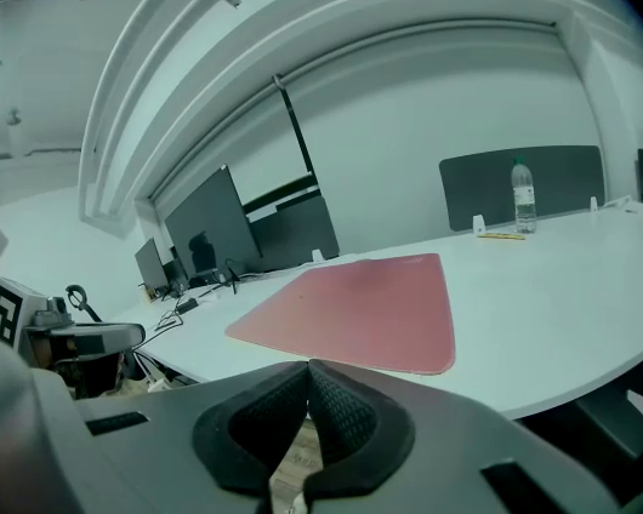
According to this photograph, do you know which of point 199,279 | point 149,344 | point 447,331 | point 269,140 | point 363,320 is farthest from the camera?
point 199,279

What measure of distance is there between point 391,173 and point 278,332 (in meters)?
0.831

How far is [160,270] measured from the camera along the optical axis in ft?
3.454

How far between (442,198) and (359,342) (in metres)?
0.817

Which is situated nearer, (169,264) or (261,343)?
(261,343)

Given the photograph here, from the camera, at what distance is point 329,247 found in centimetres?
72.2

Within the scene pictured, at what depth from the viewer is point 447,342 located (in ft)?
0.610

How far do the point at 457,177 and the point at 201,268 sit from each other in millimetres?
1131

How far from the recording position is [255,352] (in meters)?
0.280

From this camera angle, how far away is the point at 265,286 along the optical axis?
0.657m

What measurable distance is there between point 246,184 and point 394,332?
1173mm

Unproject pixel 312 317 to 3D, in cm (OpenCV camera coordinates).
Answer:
(-1.7, 11.7, 34.5)

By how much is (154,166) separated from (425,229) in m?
1.952

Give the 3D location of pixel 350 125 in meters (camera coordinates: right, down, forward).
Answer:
(0.146, -0.648, 0.805)

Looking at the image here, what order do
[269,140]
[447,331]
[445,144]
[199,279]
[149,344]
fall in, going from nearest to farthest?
[447,331]
[149,344]
[445,144]
[269,140]
[199,279]

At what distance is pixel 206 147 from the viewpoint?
1.099 metres

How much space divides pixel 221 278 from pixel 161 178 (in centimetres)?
127.0

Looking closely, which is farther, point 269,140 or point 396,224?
point 269,140

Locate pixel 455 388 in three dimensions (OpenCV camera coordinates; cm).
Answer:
(13.1, 12.2, 13.0)

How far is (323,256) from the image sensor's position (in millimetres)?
741

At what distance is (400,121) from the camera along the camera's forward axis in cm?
72.4

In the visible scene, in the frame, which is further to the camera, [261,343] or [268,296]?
[268,296]

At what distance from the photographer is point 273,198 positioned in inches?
42.34
